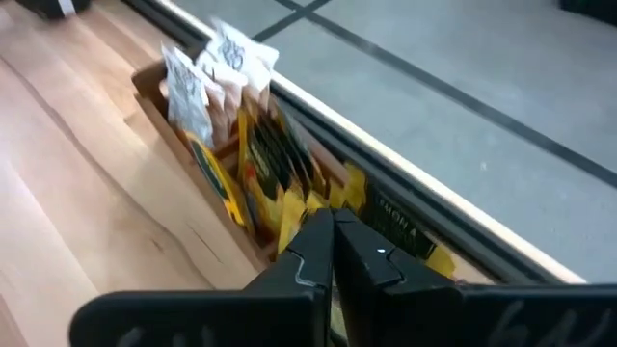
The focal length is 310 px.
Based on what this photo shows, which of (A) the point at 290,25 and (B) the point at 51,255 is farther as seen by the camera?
(A) the point at 290,25

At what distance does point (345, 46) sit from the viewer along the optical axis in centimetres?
163.8

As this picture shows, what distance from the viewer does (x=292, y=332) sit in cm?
3.5

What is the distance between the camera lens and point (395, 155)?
0.258 meters

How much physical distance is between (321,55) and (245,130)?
1528mm

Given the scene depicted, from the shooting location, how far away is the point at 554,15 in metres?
1.761

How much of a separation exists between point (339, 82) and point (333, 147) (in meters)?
1.322

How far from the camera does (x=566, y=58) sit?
157.7cm

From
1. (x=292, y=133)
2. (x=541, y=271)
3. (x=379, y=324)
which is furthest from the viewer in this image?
(x=541, y=271)

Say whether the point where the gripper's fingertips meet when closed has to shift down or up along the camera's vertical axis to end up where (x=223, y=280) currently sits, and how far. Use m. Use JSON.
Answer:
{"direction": "down", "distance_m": 0.055}

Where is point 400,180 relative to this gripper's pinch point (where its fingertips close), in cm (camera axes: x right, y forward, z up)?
(5.7, 11.7, 1.2)

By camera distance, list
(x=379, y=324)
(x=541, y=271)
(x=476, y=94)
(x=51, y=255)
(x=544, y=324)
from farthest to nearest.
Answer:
(x=476, y=94) > (x=51, y=255) > (x=541, y=271) > (x=379, y=324) > (x=544, y=324)

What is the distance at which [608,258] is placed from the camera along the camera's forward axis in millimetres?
1014

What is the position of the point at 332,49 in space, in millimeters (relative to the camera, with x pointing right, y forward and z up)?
(129, 1624, 629)

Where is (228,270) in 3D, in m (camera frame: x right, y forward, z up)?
(-0.053, 0.212, -0.067)

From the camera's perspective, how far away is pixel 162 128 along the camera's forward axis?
0.722ft

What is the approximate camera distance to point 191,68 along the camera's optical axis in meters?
0.204

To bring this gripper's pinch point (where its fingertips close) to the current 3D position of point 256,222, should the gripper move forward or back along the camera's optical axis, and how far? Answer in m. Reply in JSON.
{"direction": "forward", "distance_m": 0.065}

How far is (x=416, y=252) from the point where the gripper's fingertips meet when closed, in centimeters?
4.8

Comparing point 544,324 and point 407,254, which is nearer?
point 544,324

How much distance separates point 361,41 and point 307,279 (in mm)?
1773

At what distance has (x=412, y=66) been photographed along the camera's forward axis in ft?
5.103

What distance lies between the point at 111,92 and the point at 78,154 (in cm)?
7.4

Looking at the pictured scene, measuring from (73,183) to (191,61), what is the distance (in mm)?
142

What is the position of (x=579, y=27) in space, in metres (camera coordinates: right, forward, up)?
(1.494, 1.701, 0.785)

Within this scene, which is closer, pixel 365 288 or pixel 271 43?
pixel 365 288

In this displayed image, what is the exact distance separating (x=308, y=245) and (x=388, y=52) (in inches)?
67.39
